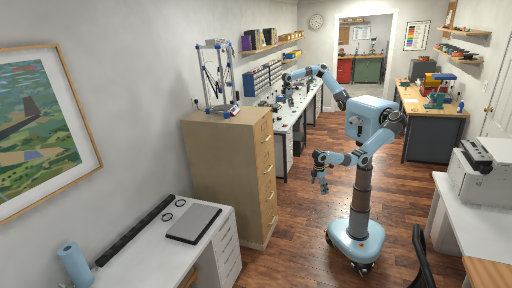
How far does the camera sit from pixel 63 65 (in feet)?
4.41

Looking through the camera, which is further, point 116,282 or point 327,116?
point 327,116

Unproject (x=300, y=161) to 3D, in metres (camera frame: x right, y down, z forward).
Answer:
(0.713, 0.280, 4.144)

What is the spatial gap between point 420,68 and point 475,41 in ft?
4.75

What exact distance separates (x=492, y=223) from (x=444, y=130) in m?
2.19

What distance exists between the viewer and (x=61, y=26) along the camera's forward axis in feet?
4.43

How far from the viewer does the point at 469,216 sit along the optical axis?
1.76 m

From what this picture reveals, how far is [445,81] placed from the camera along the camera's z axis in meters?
4.41

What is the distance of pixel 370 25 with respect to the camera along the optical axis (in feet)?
27.00

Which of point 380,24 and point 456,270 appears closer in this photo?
point 456,270

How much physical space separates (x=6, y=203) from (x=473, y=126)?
168.88 inches

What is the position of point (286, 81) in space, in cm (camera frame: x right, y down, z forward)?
(24.2, -49.5, 204.9)

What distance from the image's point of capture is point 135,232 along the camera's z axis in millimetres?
1843

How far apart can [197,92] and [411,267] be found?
8.229ft

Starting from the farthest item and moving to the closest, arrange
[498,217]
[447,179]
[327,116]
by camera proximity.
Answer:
1. [327,116]
2. [447,179]
3. [498,217]

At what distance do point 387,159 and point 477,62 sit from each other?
1631mm

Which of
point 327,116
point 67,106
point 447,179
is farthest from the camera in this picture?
point 327,116

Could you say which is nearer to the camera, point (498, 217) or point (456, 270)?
point (498, 217)

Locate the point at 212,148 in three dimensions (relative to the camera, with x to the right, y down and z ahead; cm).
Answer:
(-37.9, 3.9, 225.7)

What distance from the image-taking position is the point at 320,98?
6004 mm

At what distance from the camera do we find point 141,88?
1.87 m

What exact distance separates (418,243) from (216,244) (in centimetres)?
128.9

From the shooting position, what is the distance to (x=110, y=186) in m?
1.71
